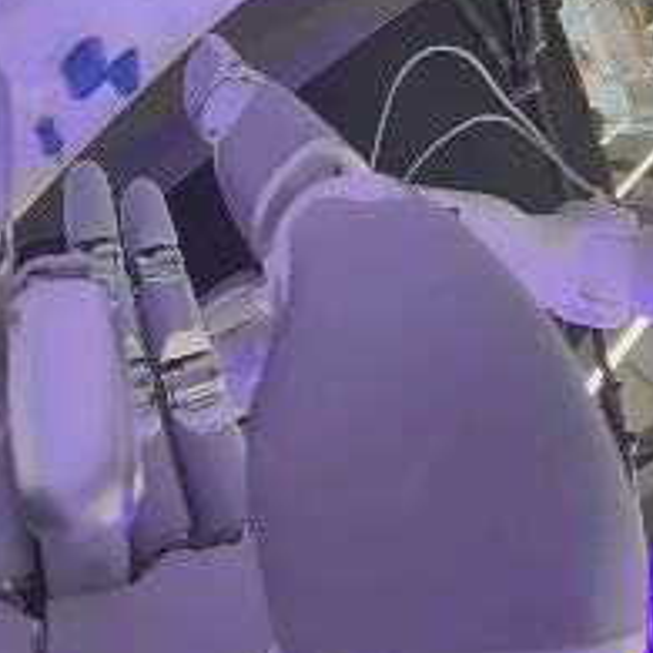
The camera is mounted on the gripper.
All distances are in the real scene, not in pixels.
dist pixel (132, 159) to pixel (336, 102)? No need to be exact. Say it as you would aloud.
Answer: Three hundred sixty millimetres.
Where along the depth axis is pixel (132, 159), counting from the camera? No need to be exact. Say it as you would aloud.
Answer: Four hundred forty-five millimetres.
I need to know: is pixel (145, 125) over 200 millimetres from the camera? Yes or no?
Answer: Yes.
Work out how far pixel (145, 125) is from pixel (28, 18). No need to be exact. Say it as you would aloud.
Answer: Two hundred forty-one millimetres.
What is the distance between the camera and pixel (497, 31)? No need to be exact. Say it as you would aloud.
Answer: Six hundred sixty-four millimetres.
Check: pixel (28, 18) nearer than 75 millimetres to camera? Yes or no?
Answer: No.
Estimate the true distance between pixel (537, 252) and pixel (497, 31). No need to be exact. Say it as you would aloud.
Answer: Four hundred eighteen millimetres.
How far into the scene is pixel (349, 28), counting from the camera? No need to be exact. Say it as you would aloud.
Answer: Five hundred thirty-eight millimetres.
